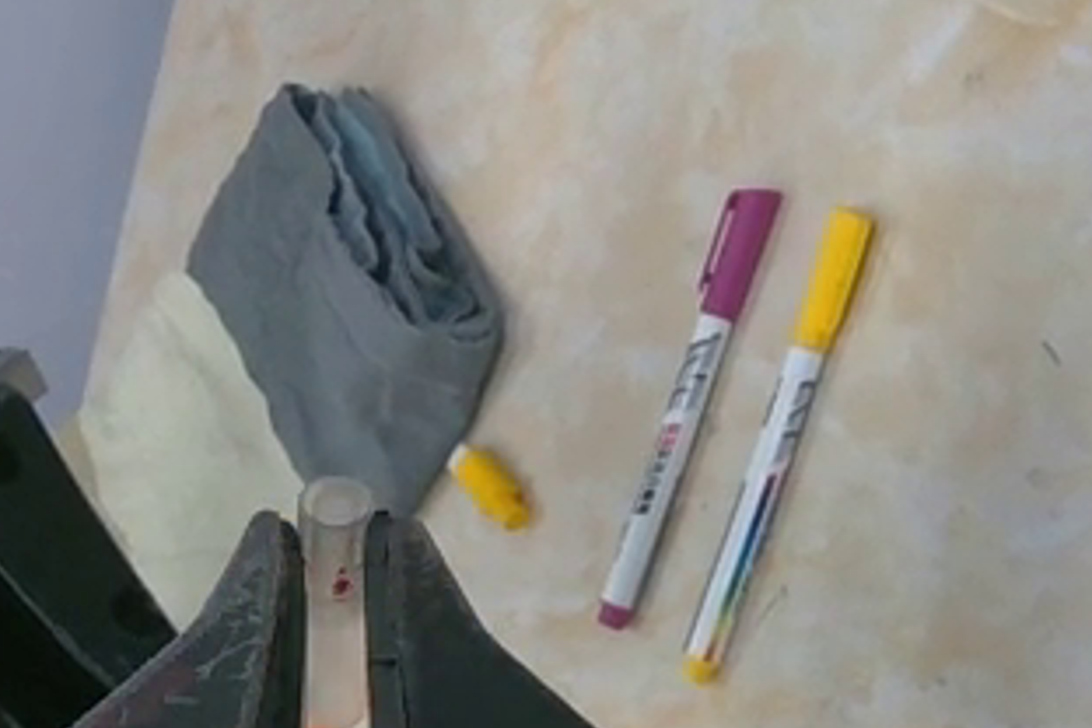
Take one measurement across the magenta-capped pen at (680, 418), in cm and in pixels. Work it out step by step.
Physical size: about 13.8 cm
Edges: (612, 624), (757, 189)
Apparent size = sqrt((757 - 612)^2 + (624 - 189)^2) = 459 px
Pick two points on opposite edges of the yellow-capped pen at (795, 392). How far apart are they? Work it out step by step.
Physical size: about 13.8 cm
Edges: (699, 681), (855, 213)
Apparent size = sqrt((855 - 699)^2 + (681 - 213)^2) = 493 px
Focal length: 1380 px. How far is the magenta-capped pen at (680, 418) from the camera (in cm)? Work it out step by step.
Distance from the camera = focal length * physical size / apparent size = 1380 * 13.8 / 459 = 41.5 cm
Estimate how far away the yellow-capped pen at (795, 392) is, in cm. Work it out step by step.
Distance from the camera = focal length * physical size / apparent size = 1380 * 13.8 / 493 = 38.6 cm
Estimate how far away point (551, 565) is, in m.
0.455
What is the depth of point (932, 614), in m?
0.342
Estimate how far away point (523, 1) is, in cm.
54.6
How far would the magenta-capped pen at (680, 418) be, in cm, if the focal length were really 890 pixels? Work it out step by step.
Distance from the camera = focal length * physical size / apparent size = 890 * 13.8 / 459 = 26.8 cm
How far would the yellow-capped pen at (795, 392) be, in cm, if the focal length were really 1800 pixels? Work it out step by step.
Distance from the camera = focal length * physical size / apparent size = 1800 * 13.8 / 493 = 50.4 cm
